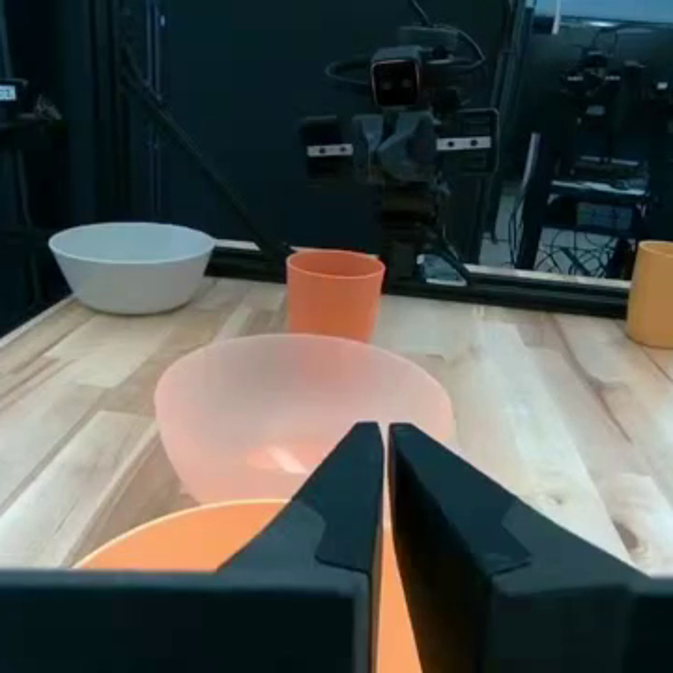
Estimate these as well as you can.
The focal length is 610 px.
Tell me how far the end effector's fingertips are from the orange cup at pixel column 335, row 300. Measure in millimeters. Return JSON. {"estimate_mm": 364}
